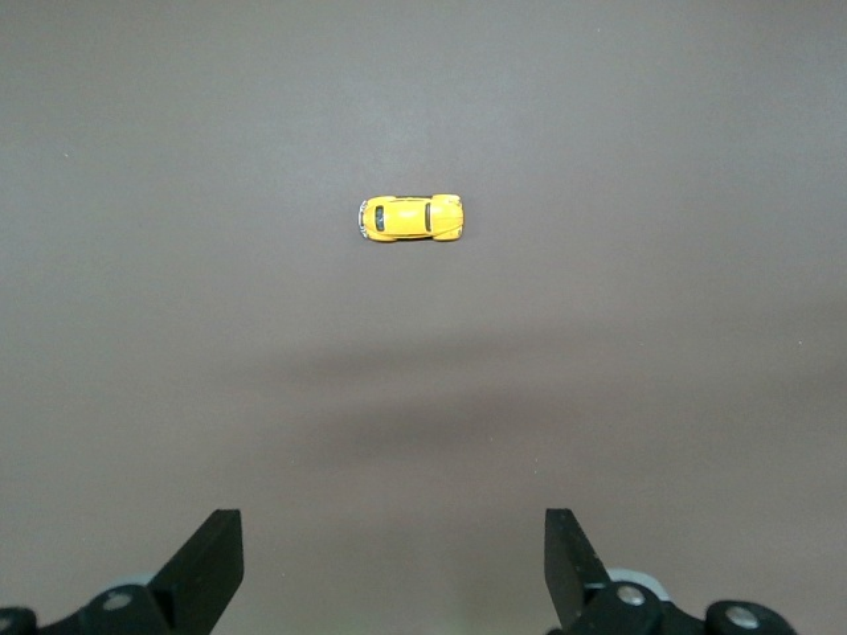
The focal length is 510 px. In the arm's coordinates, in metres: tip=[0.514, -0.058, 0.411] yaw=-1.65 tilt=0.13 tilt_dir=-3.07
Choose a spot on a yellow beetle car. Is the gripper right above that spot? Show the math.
Yellow beetle car: pixel (389, 218)
Spot straight below the gripper: (410, 298)
Offset right in the image ~ -0.019 m
Offset up in the image ~ 0.088 m
Image right, in the arm's axes = (cos(yaw), sin(yaw)) = (cos(-1.65), sin(-1.65)) = (-0.079, -0.997)
Image up, in the arm's axes = (-sin(yaw), cos(yaw)) = (0.997, -0.079)
Move = offset right * image right + offset up * image up = -0.019 * (-0.079, -0.997) + 0.088 * (0.997, -0.079) = (0.089, 0.012) m
Target = tip + move = (0.514, -0.058) + (0.089, 0.012) = (0.603, -0.046) m
Length of the move = sqrt(0.089**2 + 0.012**2) = 0.090 m
Lined up (within 0.02 m)? 0.090 >= 0.02, so no
